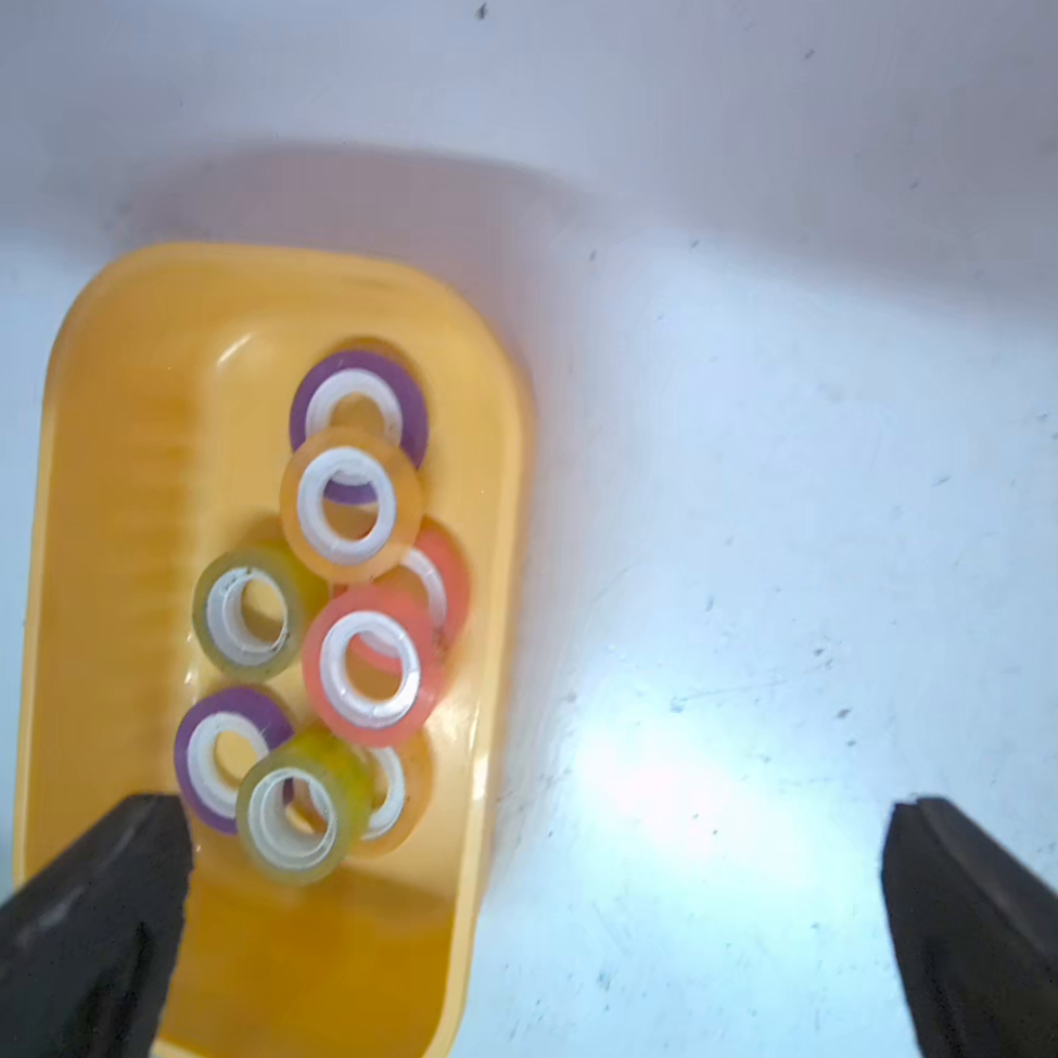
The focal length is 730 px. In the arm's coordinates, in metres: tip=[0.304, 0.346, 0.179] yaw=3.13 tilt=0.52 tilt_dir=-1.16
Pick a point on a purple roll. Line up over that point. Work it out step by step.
Purple roll: pixel (356, 374)
Where the gripper would land: (671, 583)
Offset right in the image: about -0.115 m
Offset up in the image: about 0.069 m
Image right, in the arm's axes = (cos(yaw), sin(yaw)) = (cos(3.13), sin(3.13)) = (-1.000, 0.012)
Image up, in the arm's axes = (-sin(yaw), cos(yaw)) = (-0.012, -1.000)
Move = offset right * image right + offset up * image up = -0.115 * (-1.000, 0.012) + 0.069 * (-0.012, -1.000) = (0.114, -0.070) m
New position = tip + move = (0.304, 0.346) + (0.114, -0.070) = (0.418, 0.276) m
Length of the move = sqrt(0.114^2 + (-0.070)^2) = 0.134 m
Already lined up (within 0.02 m)? 0.134 >= 0.02, so no
